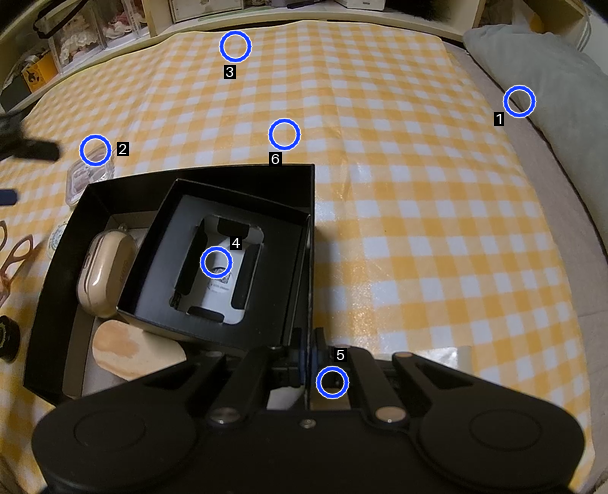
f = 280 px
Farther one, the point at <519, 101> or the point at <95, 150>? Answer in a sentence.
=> Of the point at <519, 101> and the point at <95, 150>, the more distant from the viewpoint is the point at <519, 101>.
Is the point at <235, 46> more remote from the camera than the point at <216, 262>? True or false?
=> true
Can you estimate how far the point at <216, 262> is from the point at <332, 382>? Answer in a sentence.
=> A straight line from the point at <332, 382> to the point at <216, 262> would be 12.9 centimetres long.
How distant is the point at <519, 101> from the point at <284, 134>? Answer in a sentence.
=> The real-world distance between the point at <284, 134> and the point at <519, 101> is approximately 41.0 centimetres.
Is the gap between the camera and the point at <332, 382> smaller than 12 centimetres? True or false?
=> true
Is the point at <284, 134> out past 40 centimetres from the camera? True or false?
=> false
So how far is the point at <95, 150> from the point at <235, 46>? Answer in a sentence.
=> The direct distance between the point at <95, 150> and the point at <235, 46> works out to 28.6 centimetres.
